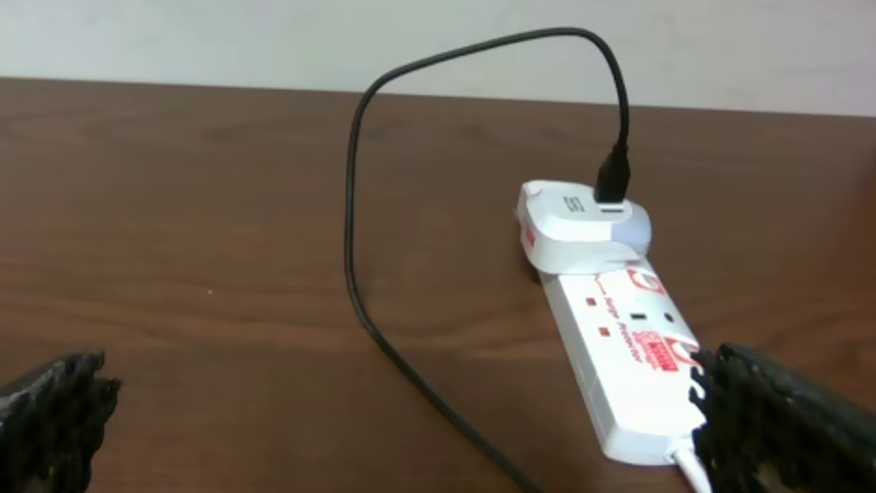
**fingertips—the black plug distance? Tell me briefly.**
11.4 in away.

